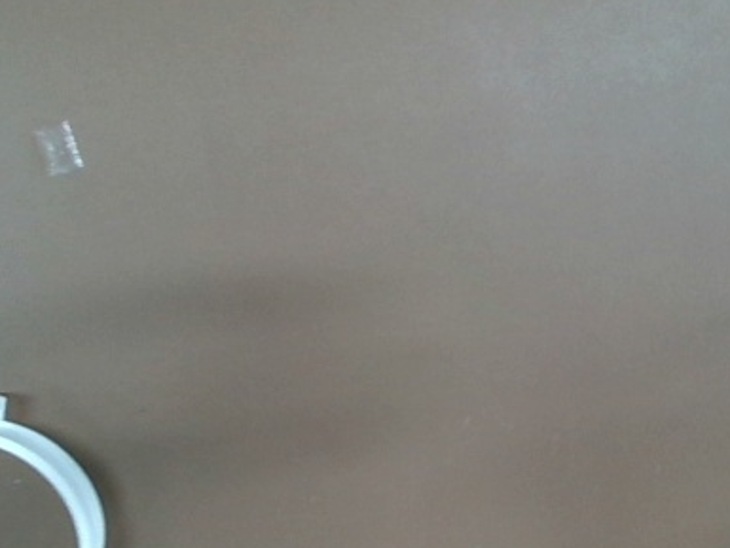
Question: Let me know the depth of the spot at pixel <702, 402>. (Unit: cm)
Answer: 49.4 centimetres

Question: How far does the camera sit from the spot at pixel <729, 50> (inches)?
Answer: 18.0 inches

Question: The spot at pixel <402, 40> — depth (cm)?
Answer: 46.1 centimetres

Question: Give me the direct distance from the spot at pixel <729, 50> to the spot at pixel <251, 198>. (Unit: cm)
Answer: 31.7 centimetres

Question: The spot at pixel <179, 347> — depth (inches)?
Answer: 19.4 inches

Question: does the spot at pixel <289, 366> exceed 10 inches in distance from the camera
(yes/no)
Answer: yes

